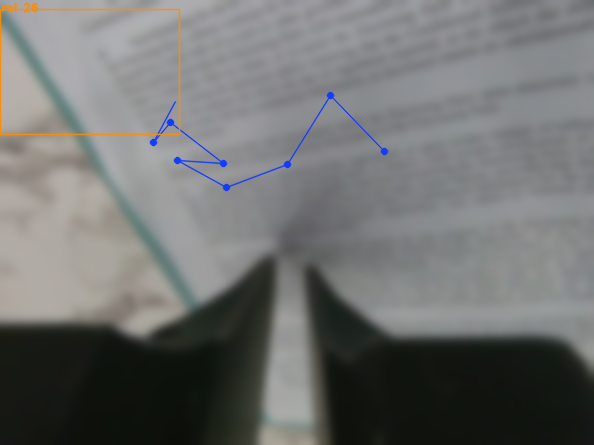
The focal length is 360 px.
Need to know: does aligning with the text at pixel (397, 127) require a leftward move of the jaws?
no
